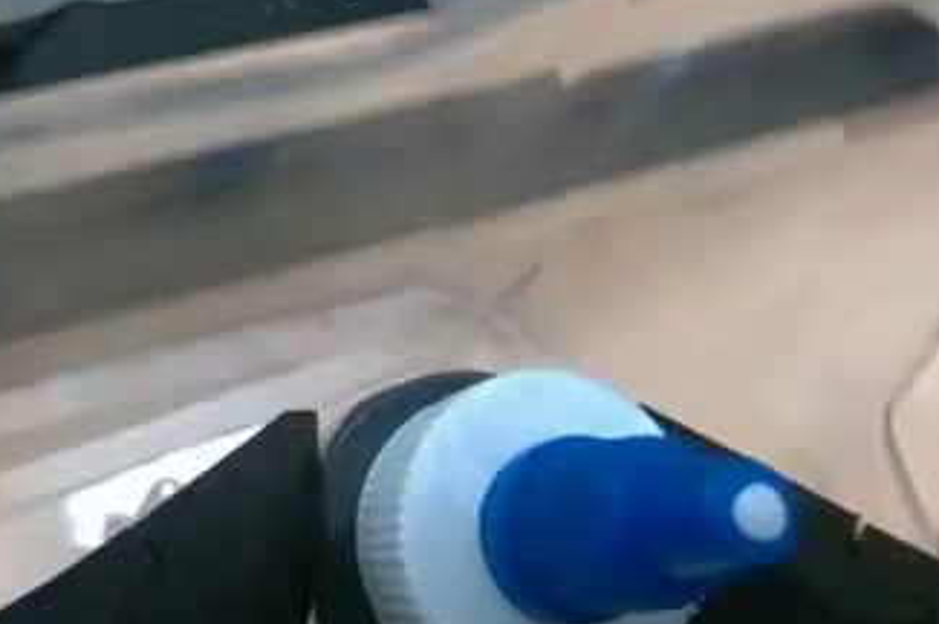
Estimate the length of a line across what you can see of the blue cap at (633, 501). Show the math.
Physical span: about 1.2 cm
Opposite edges: (622, 439), (653, 606)
Span in the image = sqrt((653 - 622)^2 + (606 - 439)^2) = 170 px
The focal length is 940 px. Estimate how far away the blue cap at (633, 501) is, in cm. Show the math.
Depth = focal length * physical span / span in the image = 940 * 1.2 / 170 = 6.6 cm
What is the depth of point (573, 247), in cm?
20.0
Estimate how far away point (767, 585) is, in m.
0.070
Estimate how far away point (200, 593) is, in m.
0.063
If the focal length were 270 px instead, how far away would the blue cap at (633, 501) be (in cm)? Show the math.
Depth = focal length * physical span / span in the image = 270 * 1.2 / 170 = 1.9 cm
